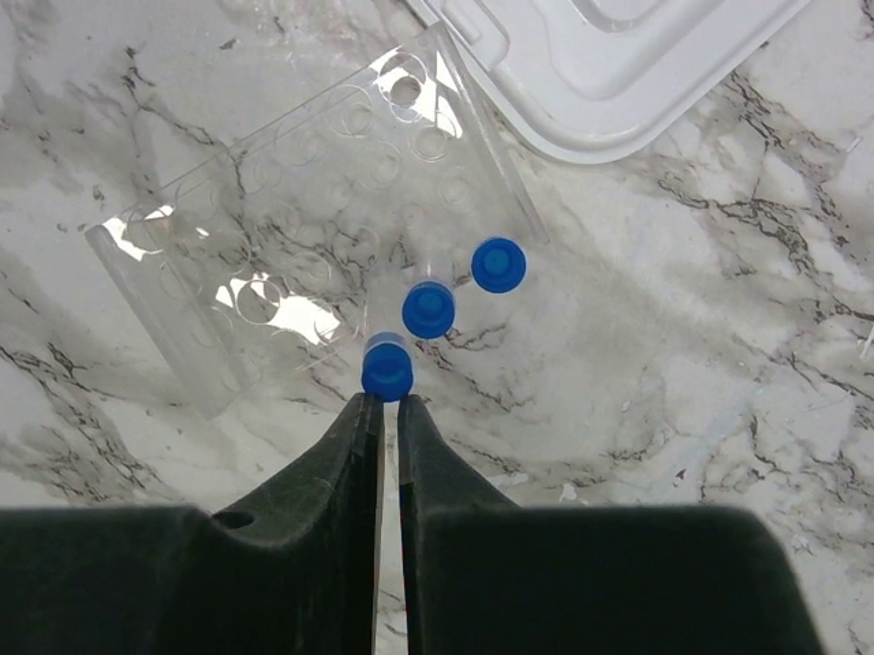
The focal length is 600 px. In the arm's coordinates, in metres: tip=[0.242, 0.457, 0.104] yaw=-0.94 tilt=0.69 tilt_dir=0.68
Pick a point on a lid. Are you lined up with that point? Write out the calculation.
Lid: pixel (590, 68)
Where the gripper would land, going straight down: (407, 338)
Gap right in the image ≈ 0.063 m
Gap up in the image ≈ 0.094 m
Image right, in the arm's axes = (cos(yaw), sin(yaw)) = (cos(-0.94), sin(-0.94)) = (0.590, -0.808)
Image up, in the arm's axes = (-sin(yaw), cos(yaw)) = (0.808, 0.590)
Move = gap right × image right + gap up × image up = 0.063 × (0.590, -0.808) + 0.094 × (0.808, 0.590) = (0.113, 0.005) m
Target = tip + move = (0.242, 0.457) + (0.113, 0.005) = (0.355, 0.462) m
Distance to move = √(0.113² + 0.005²) = 0.113 m
Lined up (within 0.02 m)? 0.113 ≥ 0.02, so no
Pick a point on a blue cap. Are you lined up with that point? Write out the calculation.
Blue cap: pixel (499, 258)
Where the gripper would land, going straight down: (407, 338)
Gap right in the image ≈ 0.027 m
Gap up in the image ≈ 0.036 m
Image right, in the arm's axes = (cos(yaw), sin(yaw)) = (cos(-0.94), sin(-0.94)) = (0.590, -0.808)
Image up, in the arm's axes = (-sin(yaw), cos(yaw)) = (0.808, 0.590)
Move = gap right × image right + gap up × image up = 0.027 × (0.590, -0.808) + 0.036 × (0.808, 0.590) = (0.045, -0.001) m
Target = tip + move = (0.242, 0.457) + (0.045, -0.001) = (0.287, 0.456) m
Distance to move = √(0.045² + (-0.001)²) = 0.045 m
Lined up (within 0.02 m)? 0.045 ≥ 0.02, so no
